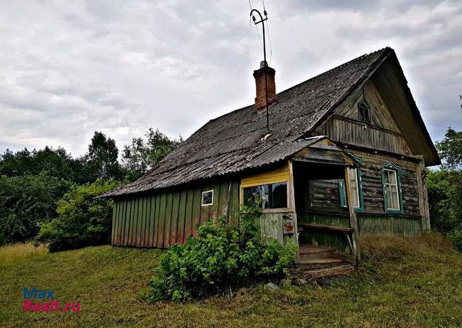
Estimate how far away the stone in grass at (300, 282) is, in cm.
655.5
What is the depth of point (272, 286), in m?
6.262
